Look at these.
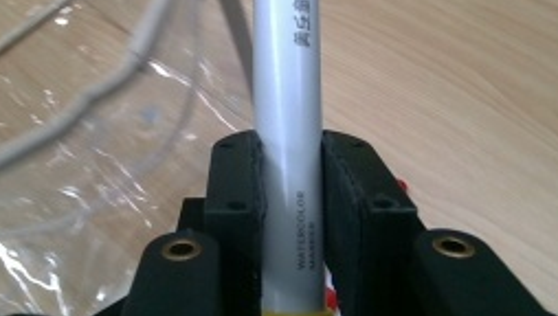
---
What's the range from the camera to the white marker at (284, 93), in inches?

~4.1 inches

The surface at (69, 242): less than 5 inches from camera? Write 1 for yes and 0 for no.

0

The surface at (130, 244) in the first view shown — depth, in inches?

~12.7 inches

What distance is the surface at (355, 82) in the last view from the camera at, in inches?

~15.0 inches

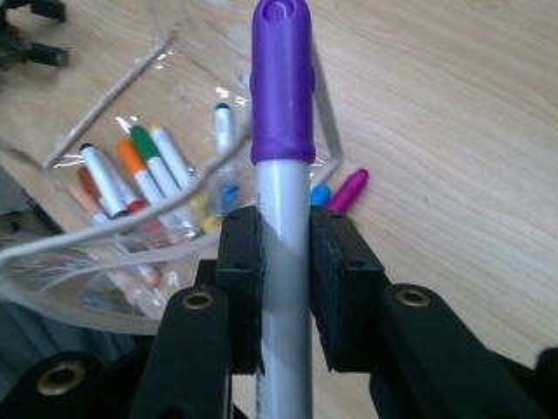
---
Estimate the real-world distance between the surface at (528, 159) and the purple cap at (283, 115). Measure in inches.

~11.5 inches

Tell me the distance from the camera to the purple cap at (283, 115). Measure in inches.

~4.2 inches

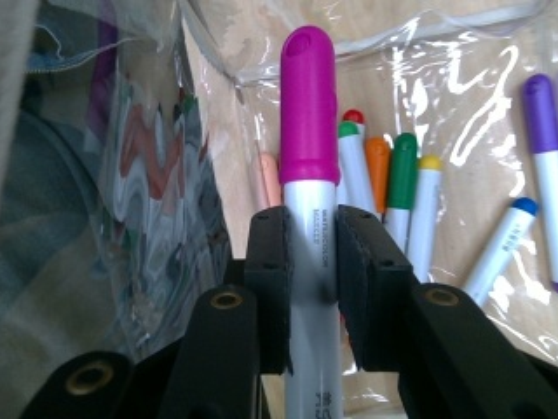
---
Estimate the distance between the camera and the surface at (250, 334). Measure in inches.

~2.5 inches

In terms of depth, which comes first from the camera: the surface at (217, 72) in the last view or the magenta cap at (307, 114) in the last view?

the magenta cap at (307, 114) in the last view

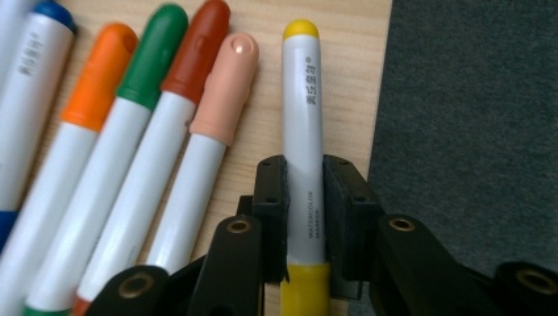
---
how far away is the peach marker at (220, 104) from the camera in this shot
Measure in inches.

~4.5 inches

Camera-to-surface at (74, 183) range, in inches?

~4.4 inches

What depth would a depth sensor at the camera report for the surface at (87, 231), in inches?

~4.2 inches

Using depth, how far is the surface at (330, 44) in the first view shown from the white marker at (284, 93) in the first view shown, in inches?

~12.1 inches

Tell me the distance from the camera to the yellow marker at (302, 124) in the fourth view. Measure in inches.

~3.5 inches

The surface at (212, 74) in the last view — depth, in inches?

~4.6 inches

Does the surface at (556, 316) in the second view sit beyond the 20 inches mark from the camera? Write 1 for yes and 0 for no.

0

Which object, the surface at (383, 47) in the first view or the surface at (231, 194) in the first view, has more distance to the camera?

the surface at (383, 47) in the first view

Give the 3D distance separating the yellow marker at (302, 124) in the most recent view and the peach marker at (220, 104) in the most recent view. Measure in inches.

~1.6 inches

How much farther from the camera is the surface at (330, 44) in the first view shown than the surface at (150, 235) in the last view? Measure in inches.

11.1 inches

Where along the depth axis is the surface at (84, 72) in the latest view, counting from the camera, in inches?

~4.5 inches

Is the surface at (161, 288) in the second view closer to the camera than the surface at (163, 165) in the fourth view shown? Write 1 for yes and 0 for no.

0

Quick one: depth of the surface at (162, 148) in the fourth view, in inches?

~4.4 inches

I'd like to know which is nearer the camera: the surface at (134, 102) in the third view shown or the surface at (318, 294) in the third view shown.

the surface at (318, 294) in the third view shown

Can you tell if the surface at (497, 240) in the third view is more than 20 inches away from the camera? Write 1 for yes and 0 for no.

0

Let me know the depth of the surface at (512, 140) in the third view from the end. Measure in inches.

~12.8 inches

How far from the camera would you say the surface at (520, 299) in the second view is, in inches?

~11.3 inches

